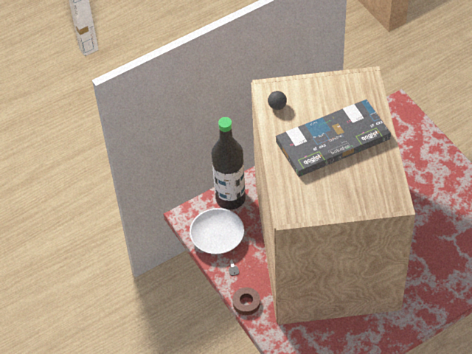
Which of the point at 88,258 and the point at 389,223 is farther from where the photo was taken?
the point at 88,258

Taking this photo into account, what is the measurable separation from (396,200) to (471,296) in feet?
1.458

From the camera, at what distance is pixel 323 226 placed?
2.462 m

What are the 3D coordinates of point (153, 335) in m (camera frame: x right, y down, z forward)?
(-0.244, 0.469, 3.538)

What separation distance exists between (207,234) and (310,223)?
1.691 ft

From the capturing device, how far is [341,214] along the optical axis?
247.2 centimetres

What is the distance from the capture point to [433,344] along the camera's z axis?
137.14 inches

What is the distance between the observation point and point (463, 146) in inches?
153.84

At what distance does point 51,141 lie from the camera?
3.985 m

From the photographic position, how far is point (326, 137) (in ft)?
8.415

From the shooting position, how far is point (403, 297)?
2738mm

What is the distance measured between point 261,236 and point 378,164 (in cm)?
47.9

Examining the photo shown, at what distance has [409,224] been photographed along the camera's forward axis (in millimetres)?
2494

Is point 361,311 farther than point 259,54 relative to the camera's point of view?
No

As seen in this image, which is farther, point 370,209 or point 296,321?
point 296,321

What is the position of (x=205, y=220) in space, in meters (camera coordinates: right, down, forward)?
(-0.075, 0.106, 2.937)

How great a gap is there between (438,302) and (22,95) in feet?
6.167

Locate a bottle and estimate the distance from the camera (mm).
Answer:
[228, 168], 2833 mm
